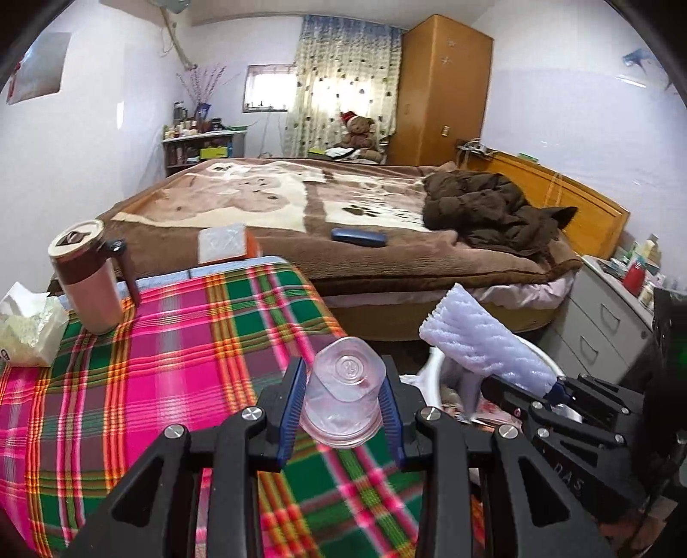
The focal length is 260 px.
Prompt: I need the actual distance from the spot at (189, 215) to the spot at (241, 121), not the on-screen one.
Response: 2.04 meters

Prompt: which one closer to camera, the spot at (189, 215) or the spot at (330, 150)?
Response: the spot at (189, 215)

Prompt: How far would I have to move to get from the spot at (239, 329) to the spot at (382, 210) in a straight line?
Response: 0.80 meters

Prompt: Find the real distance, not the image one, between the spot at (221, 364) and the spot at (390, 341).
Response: 0.50 meters

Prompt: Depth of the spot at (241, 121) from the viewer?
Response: 2.03 meters

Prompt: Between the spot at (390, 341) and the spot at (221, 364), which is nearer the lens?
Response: the spot at (221, 364)

